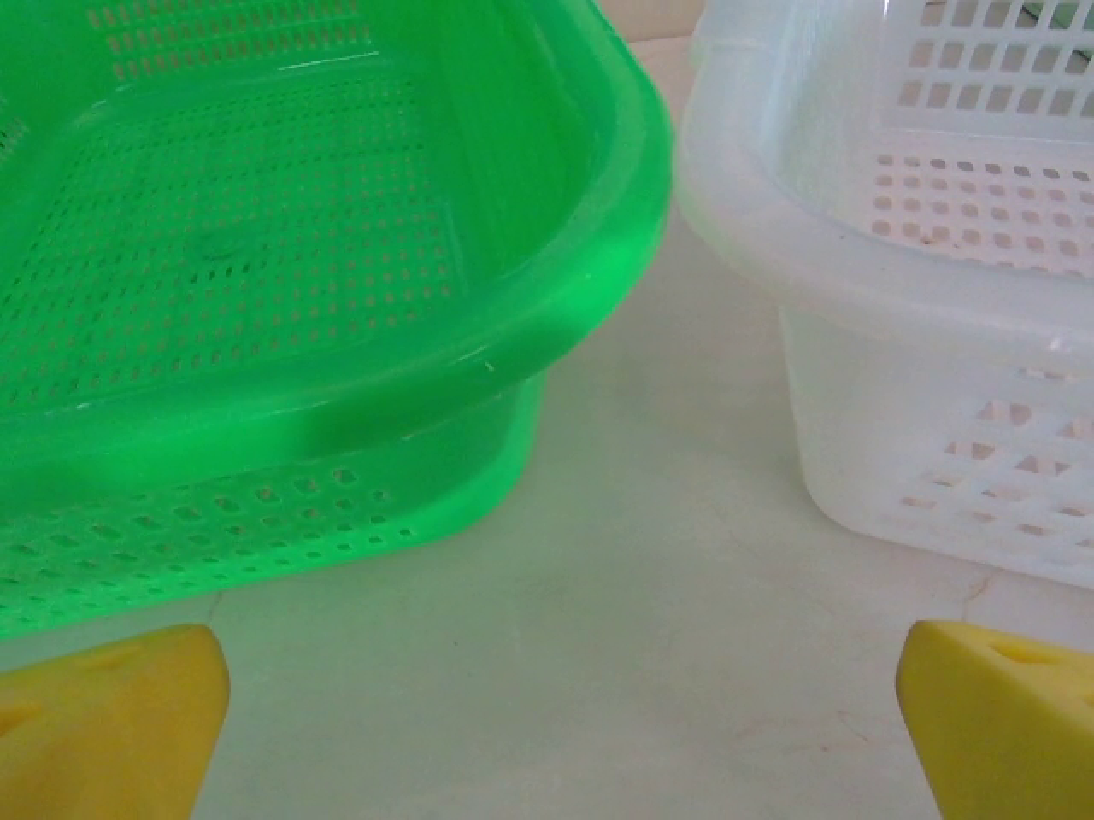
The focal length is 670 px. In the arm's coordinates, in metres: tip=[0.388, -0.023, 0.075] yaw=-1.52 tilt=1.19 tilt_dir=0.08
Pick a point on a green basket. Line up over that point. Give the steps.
Green basket: at (313, 231)
Going straight down, the gripper lands at: (578, 774)
Error right in the picture ≈ -0.098 m
Error up in the picture ≈ 0.192 m
Picture right, in the arm's axes = (cos(yaw), sin(yaw)) = (cos(-1.52), sin(-1.52)) = (0.051, -0.999)
Picture up, in the arm's axes = (-sin(yaw), cos(yaw)) = (0.999, 0.051)
Move = error right * picture right + error up * picture up = -0.098 * (0.051, -0.999) + 0.192 * (0.999, 0.051) = (0.187, 0.108) m
Goal = tip + move = (0.388, -0.023) + (0.187, 0.108) = (0.575, 0.085) m
Length of the move = sqrt(0.187^2 + 0.108^2) = 0.216 m
Already lined up (within 0.02 m)? 0.216 >= 0.02, so no
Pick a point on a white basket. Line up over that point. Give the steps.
White basket: at (886, 158)
Going straight down, the gripper lands at: (578, 774)
Error right in the picture ≈ 0.127 m
Error up in the picture ≈ 0.212 m
Picture right, in the arm's axes = (cos(yaw), sin(yaw)) = (cos(-1.52), sin(-1.52)) = (0.051, -0.999)
Picture up, in the arm's axes = (-sin(yaw), cos(yaw)) = (0.999, 0.051)
Move = error right * picture right + error up * picture up = 0.127 * (0.051, -0.999) + 0.212 * (0.999, 0.051) = (0.218, -0.116) m
Goal = tip + move = (0.388, -0.023) + (0.218, -0.116) = (0.606, -0.139) m
Length of the move = sqrt(0.218^2 + (-0.116)^2) = 0.247 m
Already lined up (within 0.02 m)? 0.247 >= 0.02, so no
